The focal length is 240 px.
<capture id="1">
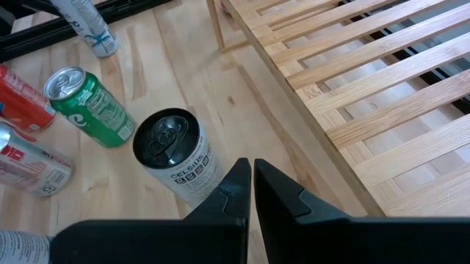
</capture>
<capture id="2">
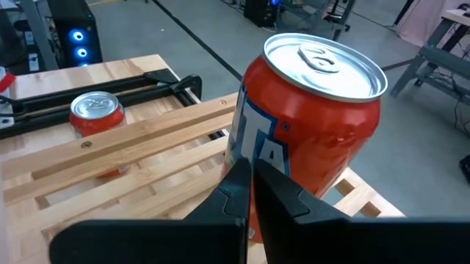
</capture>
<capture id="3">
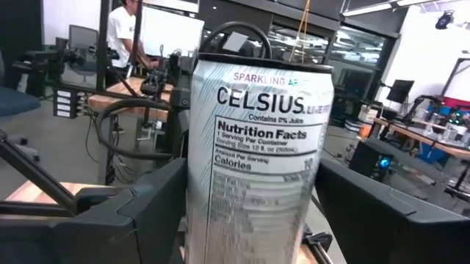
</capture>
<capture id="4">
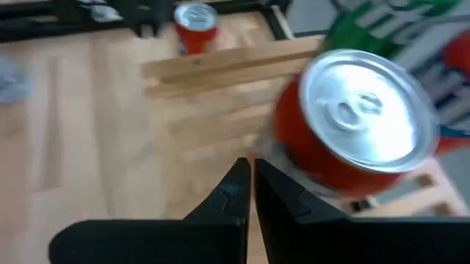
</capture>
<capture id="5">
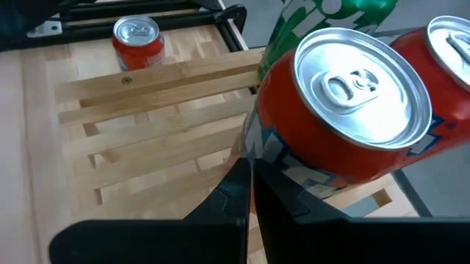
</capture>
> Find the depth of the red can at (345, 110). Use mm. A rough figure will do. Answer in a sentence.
Looking through the camera, the red can at (345, 110) is about 85 millimeters away.
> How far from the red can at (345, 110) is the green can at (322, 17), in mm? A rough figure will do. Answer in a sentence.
Measured in 3D, the distance from the green can at (322, 17) to the red can at (345, 110) is 89 millimeters.
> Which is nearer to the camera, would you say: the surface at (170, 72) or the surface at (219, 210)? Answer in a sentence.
Comparing the surface at (170, 72) and the surface at (219, 210), the smaller distance from the camera belongs to the surface at (219, 210).
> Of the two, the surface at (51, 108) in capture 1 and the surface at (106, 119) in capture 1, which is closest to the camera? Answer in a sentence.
Comparing the surface at (51, 108) in capture 1 with the surface at (106, 119) in capture 1, the nearer to the camera is the surface at (106, 119) in capture 1.
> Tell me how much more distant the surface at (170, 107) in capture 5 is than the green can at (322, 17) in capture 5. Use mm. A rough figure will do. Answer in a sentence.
The surface at (170, 107) in capture 5 is farther from the camera than the green can at (322, 17) in capture 5 by 62 millimeters.
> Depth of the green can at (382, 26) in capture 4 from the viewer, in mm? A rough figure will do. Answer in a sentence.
The green can at (382, 26) in capture 4 sits 171 millimeters from the camera.
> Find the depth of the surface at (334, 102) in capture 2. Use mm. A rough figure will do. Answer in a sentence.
The depth of the surface at (334, 102) in capture 2 is 98 millimeters.
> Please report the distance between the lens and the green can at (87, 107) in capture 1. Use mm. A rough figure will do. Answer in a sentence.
Along the camera's viewing axis, the green can at (87, 107) in capture 1 is 299 millimeters out.
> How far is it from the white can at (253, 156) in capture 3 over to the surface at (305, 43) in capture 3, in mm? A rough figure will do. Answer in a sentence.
Taking depth into account, the white can at (253, 156) in capture 3 and the surface at (305, 43) in capture 3 are 5092 millimeters apart.
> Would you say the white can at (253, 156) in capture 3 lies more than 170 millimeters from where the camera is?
No.
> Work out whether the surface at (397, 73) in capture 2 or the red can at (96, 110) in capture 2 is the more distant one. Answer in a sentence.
Between the surface at (397, 73) in capture 2 and the red can at (96, 110) in capture 2, the more distant from the lens is the surface at (397, 73) in capture 2.
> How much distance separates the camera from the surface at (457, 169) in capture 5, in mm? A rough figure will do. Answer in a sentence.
In camera coordinates, the surface at (457, 169) in capture 5 has a depth of 1553 millimeters.
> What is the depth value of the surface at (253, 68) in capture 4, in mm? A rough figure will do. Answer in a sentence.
The depth of the surface at (253, 68) in capture 4 is 247 millimeters.
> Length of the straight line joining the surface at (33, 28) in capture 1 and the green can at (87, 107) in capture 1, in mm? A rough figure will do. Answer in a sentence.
Taking depth into account, the surface at (33, 28) in capture 1 and the green can at (87, 107) in capture 1 are 488 millimeters apart.
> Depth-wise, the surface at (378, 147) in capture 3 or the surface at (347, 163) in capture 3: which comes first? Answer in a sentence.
Of the surface at (378, 147) in capture 3 and the surface at (347, 163) in capture 3, the lower depth value goes to the surface at (378, 147) in capture 3.
